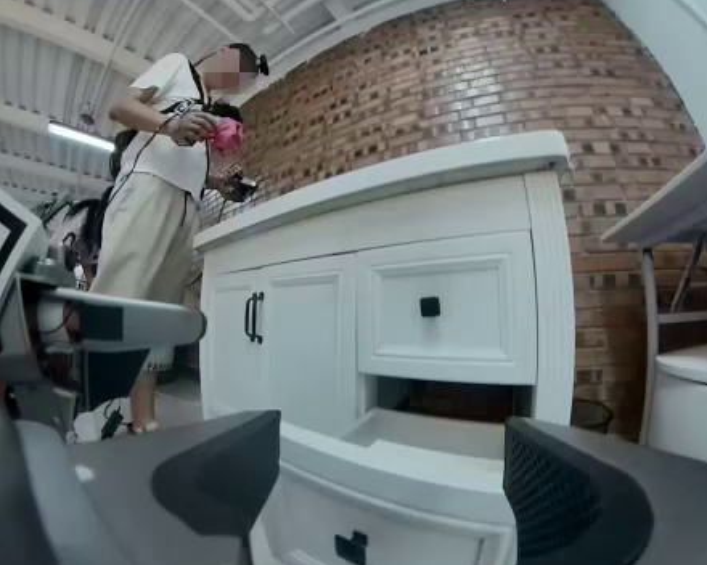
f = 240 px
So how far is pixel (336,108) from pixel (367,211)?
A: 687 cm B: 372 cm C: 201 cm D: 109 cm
D

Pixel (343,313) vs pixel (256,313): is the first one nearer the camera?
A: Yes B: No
A

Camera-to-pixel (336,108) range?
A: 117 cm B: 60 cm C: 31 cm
A

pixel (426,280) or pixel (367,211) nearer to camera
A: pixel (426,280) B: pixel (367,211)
A

